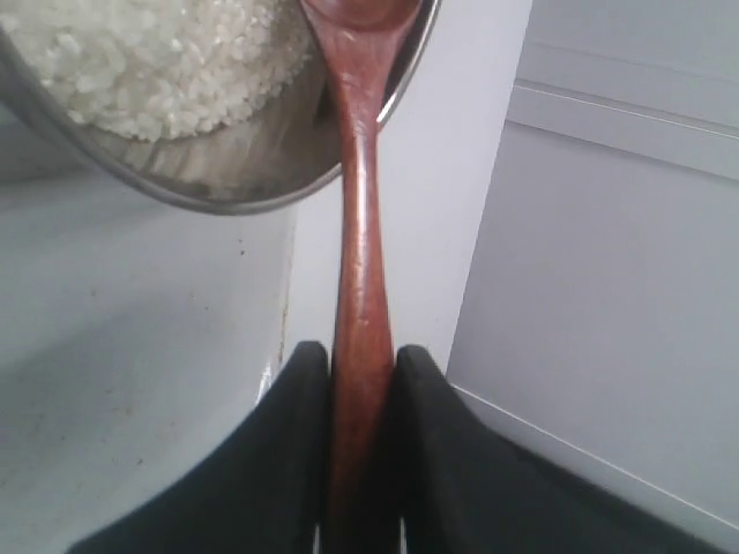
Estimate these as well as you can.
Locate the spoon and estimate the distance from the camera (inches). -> <360, 231>, 4.7 in
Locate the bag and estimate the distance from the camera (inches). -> not in the image
